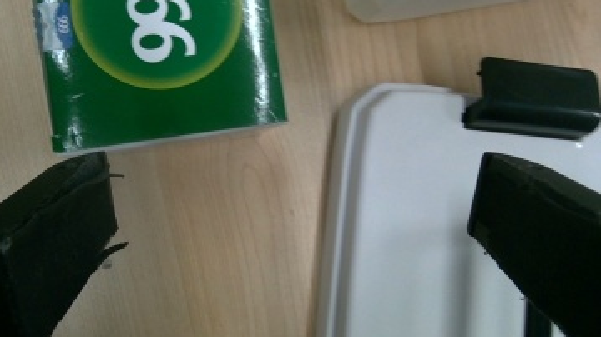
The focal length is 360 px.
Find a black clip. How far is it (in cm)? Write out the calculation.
Location: (535, 97)
Endpoints: (530, 135), (539, 63)
Apparent span = √((539 - 530)² + (135 - 63)²) = 73 px
True span ≈ 3.6 cm
Distance from the camera = focal length · true span / apparent span = 360 · 3.6 / 73 = 17.8 cm
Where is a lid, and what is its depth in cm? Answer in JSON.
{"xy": [424, 226], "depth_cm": 17.8}
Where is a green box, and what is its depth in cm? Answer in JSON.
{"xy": [159, 35], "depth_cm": 11.7}
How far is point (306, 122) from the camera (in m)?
0.199
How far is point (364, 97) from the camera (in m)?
0.186
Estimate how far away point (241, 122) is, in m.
0.119
